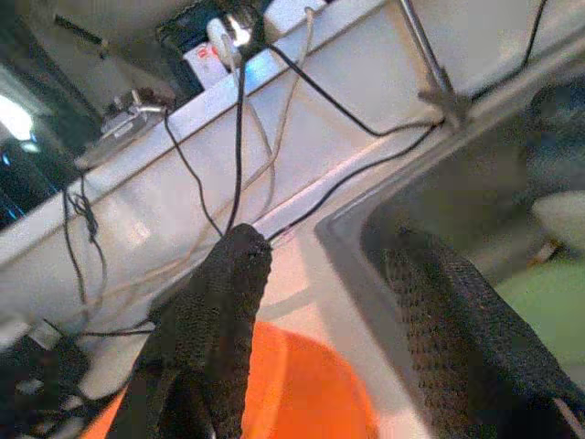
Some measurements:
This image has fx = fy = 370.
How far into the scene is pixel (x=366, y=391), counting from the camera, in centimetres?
The camera is 24.4 centimetres from pixel (x=366, y=391).
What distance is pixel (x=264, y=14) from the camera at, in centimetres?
48.3 centimetres.
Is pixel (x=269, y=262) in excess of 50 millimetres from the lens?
Yes.
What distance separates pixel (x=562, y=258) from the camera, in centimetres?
46.2 centimetres from the camera.
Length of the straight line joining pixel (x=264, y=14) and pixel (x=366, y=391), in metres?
approx 0.463 metres
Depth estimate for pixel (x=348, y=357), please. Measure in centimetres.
Roughly 28.3 centimetres.
